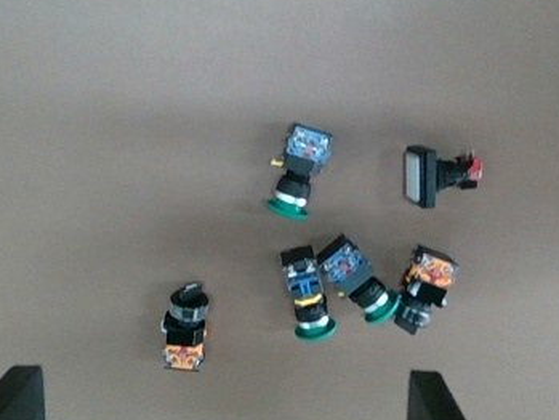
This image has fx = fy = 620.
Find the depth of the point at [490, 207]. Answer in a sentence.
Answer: I'd estimate 56.7 cm.
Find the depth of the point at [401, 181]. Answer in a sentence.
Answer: I'd estimate 55.5 cm.
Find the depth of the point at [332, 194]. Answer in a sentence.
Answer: I'd estimate 55.6 cm.
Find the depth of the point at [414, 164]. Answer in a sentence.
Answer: I'd estimate 53.2 cm.
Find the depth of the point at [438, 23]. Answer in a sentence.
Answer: I'd estimate 51.7 cm.
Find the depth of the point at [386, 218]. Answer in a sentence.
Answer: I'd estimate 56.5 cm.
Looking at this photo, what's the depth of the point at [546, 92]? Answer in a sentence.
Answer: It's roughly 53.9 cm from the lens.
